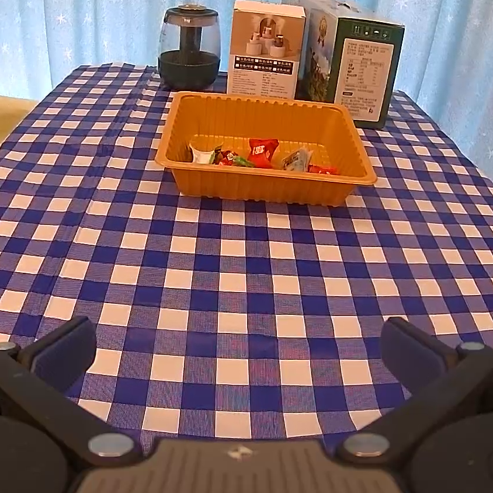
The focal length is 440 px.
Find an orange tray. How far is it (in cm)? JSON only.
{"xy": [207, 120], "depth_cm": 68.1}
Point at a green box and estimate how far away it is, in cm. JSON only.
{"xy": [353, 48], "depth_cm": 69.3}
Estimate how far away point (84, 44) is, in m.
1.17
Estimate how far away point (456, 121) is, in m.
1.05
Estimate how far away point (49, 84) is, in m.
1.27
